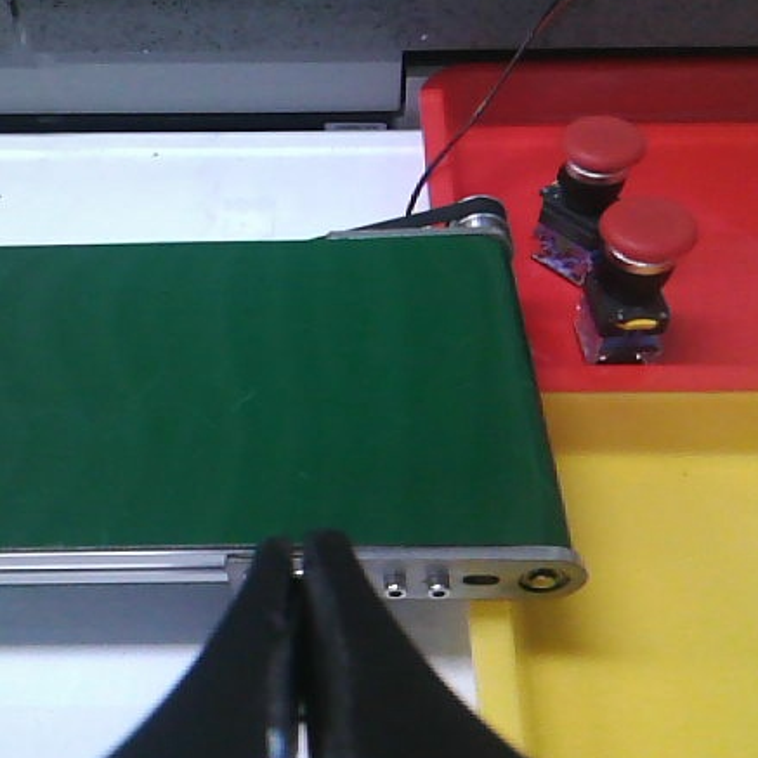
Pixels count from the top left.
If you counted objects on each side of the photo's vertical midline, which side's count, left or right, would include the round red mushroom-capped button at (602, 144)?
A: left
B: right
B

Stitching this image onto the left end of a panorama, would the red plastic tray at (751, 137) sit nearer the stitch line than the far edge?
A: yes
B: no
A

Would turning the camera to the right make the red plastic tray at (751, 137) drift toward the edge of the frame?
A: no
B: yes
A

